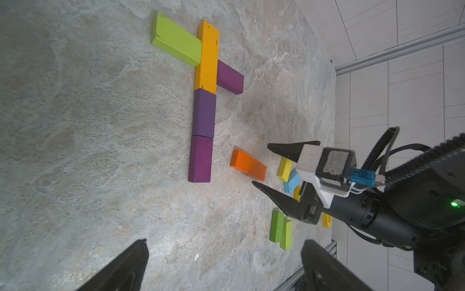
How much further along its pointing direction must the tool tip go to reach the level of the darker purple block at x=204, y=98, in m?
0.167 meters
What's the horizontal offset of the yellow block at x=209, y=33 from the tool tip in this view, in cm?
left 2.4 centimeters
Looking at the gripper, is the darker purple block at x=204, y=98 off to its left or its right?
left
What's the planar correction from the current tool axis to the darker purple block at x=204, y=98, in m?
left 0.030 meters / up 0.050 meters
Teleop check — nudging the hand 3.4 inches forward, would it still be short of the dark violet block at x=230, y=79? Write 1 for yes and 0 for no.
1
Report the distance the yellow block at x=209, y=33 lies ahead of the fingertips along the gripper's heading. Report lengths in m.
0.211 meters
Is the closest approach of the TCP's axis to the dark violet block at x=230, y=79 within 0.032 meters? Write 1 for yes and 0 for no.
0
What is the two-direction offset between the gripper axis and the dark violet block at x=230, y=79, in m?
right 0.006 meters / up 0.069 meters
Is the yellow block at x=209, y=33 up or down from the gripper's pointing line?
up
